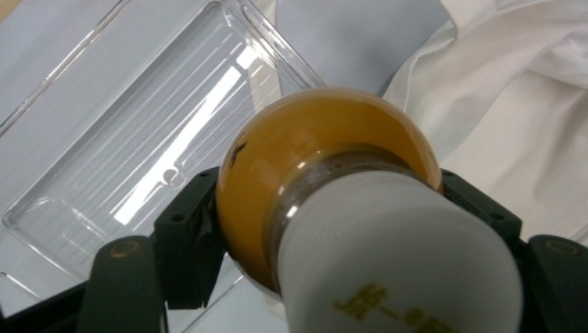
Report the depth value at the surface at column 251, row 110. In millimetres, please. Leave out the unit. 248
Depth to the surface at column 254, row 14, please. In millimetres, please. Leave out the unit. 235
How far back from the lens is the amber bulb at column 305, row 167? In millimetres, please. Leave out the unit. 70
Work out which of the surface at column 32, row 31 and the surface at column 192, row 189 is closer to the camera. surface at column 192, row 189
Let me know the depth of the surface at column 187, row 132. In millimetres, please. Leave out the unit. 247
At what distance from the camera does the surface at column 18, row 100 appear? In millimetres, please. Leave out the unit. 232
How far is the surface at column 32, row 31 away from the amber bulb at column 305, row 167? In millimetres, please. Leave out the unit. 271
how far away is the surface at column 535, row 100 from the camera in this shot
In millimetres, please. Leave out the unit. 262
